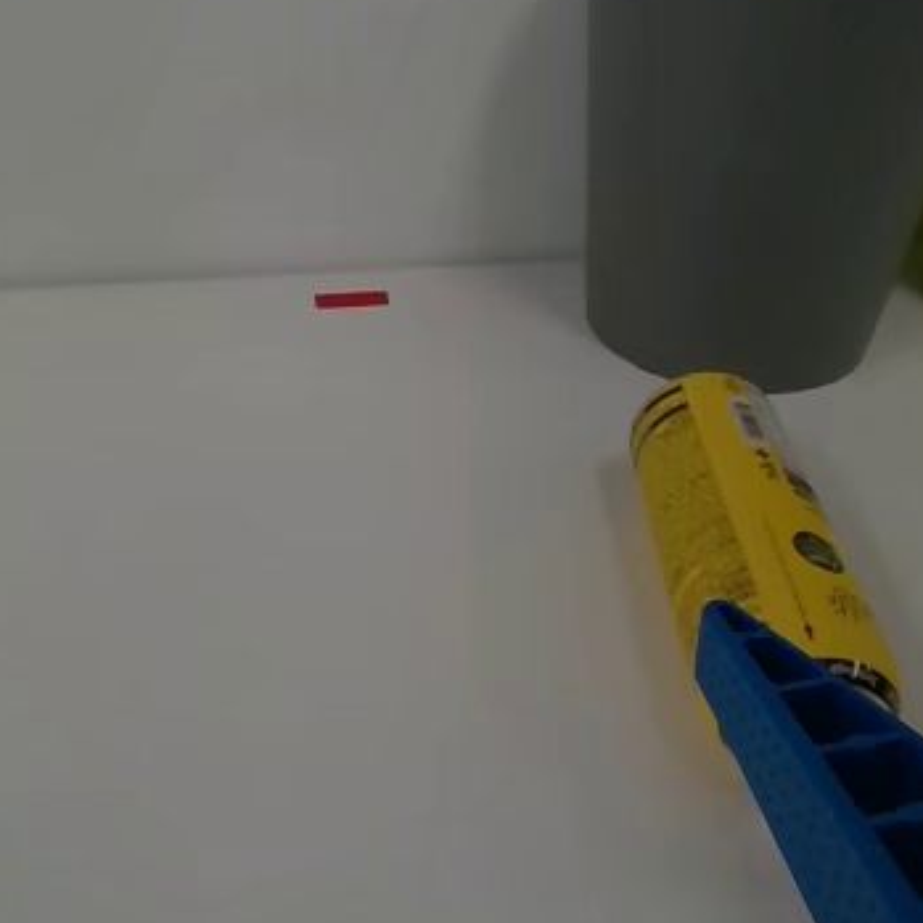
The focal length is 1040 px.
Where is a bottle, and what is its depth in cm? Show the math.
Position in the image: (765, 524)
Opposite edges: (670, 600), (828, 526)
Size in the image = √((828 − 670)² + (600 − 526)²) = 174 px
Actual size ≈ 6.1 cm
Depth = focal length × actual size / size in the image = 1040 × 6.1 / 174 = 36.5 cm
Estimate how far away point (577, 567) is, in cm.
43.7
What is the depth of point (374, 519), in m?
0.47
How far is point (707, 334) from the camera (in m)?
0.54
